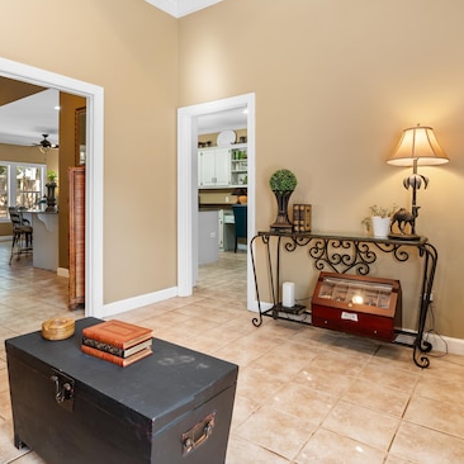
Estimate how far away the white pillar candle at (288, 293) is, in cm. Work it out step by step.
Edges: (288, 281), (288, 308)
Physical span ≈ 23.0 cm
Apparent span = 308 - 281 = 27 px
Focal length ≈ 370 px
Distance from the camera = focal length × physical span / apparent span = 370 × 23.0 / 27 = 315.2 cm
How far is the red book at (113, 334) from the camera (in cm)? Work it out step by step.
Edges: (82, 331), (152, 336)
Physical span ≈ 28.6 cm
Apparent span = √((152 - 82)² + (336 - 331)²) = 70 px
Distance from the camera = focal length × physical span / apparent span = 370 × 28.6 / 70 = 151.2 cm
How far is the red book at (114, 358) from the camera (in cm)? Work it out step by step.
Edges: (80, 349), (152, 352)
Physical span ≈ 28.4 cm
Apparent span = √((152 - 80)² + (352 - 349)²) = 72 px
Distance from the camera = focal length × physical span / apparent span = 370 × 28.4 / 72 = 145.9 cm
